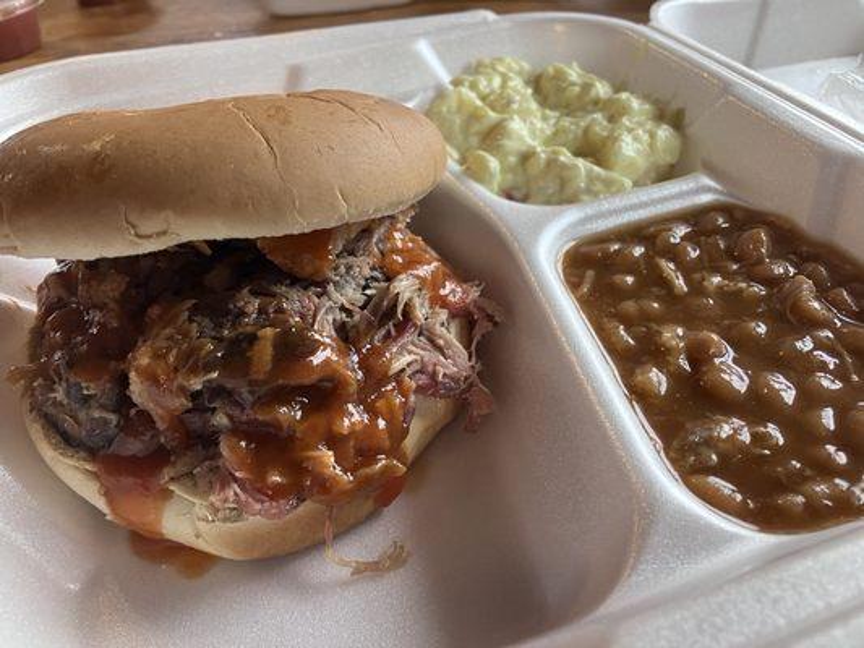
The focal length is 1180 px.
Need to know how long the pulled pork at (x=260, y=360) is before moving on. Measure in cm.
Roughly 10.6 centimeters

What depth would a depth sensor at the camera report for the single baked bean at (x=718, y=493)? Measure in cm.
Roughly 25.7 centimeters

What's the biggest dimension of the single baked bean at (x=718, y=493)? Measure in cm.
Roughly 1.5 centimeters

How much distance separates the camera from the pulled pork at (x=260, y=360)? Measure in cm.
Roughly 26.9 centimeters

